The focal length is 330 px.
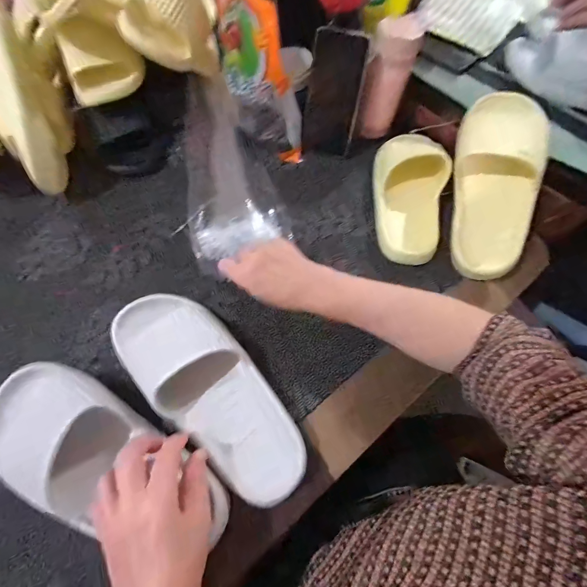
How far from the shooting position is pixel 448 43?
520 mm

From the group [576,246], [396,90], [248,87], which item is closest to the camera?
[248,87]

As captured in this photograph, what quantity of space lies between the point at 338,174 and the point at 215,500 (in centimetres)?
47.4

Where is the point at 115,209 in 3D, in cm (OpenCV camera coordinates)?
(-26.2, -12.4, 48.0)

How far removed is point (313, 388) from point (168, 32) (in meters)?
0.517

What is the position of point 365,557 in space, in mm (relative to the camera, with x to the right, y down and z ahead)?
(61, 223, 275)

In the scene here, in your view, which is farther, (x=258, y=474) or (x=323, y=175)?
(x=323, y=175)

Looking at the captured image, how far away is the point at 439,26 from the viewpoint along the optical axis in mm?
531

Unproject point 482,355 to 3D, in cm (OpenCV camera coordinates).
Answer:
(17.8, 5.8, 30.6)

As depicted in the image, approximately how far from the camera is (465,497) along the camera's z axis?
24.2 centimetres

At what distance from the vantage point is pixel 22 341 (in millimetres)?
381

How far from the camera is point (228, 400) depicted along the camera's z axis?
33.6 cm

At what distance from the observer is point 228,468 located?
1.030ft

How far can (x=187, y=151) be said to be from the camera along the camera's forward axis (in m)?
0.528

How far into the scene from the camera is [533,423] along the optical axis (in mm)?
241

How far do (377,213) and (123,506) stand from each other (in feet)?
1.435

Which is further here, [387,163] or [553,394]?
[387,163]

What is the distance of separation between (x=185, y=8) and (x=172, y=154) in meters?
0.192

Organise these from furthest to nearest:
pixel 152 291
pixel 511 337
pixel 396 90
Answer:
pixel 396 90, pixel 152 291, pixel 511 337

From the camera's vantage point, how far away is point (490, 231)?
0.428m

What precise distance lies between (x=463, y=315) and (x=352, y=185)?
27.7 cm

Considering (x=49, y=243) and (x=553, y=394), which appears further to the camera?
(x=49, y=243)

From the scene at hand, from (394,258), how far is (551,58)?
0.358m
